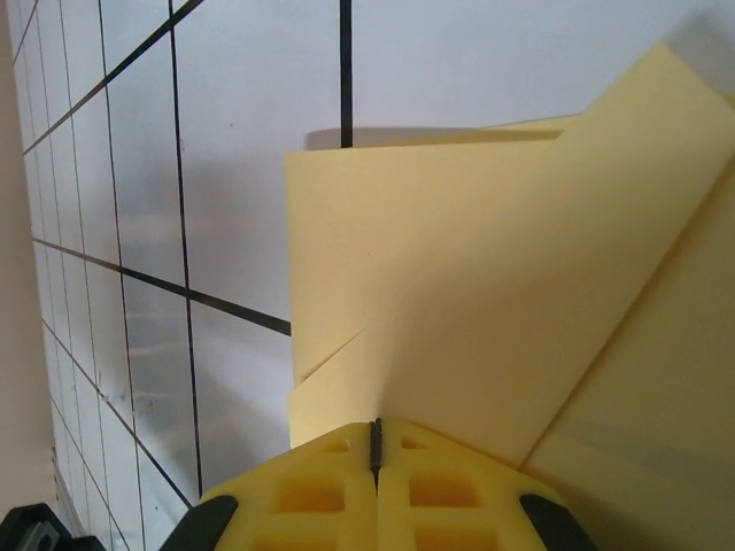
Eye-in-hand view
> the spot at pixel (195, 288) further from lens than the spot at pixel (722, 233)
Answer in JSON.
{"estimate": true}
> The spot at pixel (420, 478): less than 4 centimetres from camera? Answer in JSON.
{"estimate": false}
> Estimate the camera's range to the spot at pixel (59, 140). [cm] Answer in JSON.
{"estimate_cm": 35.5}
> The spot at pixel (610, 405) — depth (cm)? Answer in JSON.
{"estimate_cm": 6.2}
